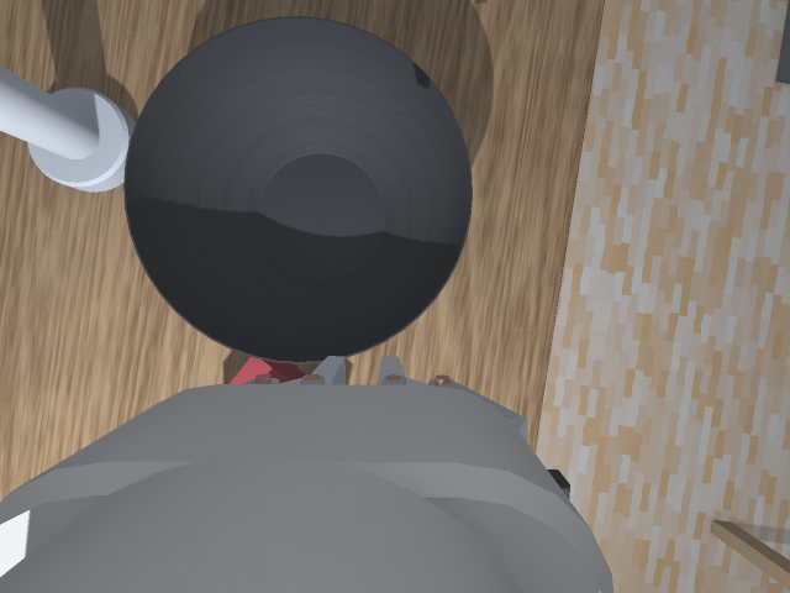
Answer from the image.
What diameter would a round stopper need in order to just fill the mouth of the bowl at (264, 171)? 247 mm
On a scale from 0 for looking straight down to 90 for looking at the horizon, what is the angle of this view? 2 degrees
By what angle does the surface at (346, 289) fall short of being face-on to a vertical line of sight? 35 degrees
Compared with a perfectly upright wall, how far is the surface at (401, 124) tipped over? 39 degrees
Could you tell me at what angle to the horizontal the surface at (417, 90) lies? 76 degrees
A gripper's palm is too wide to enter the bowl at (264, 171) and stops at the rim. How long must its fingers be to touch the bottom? 87 mm
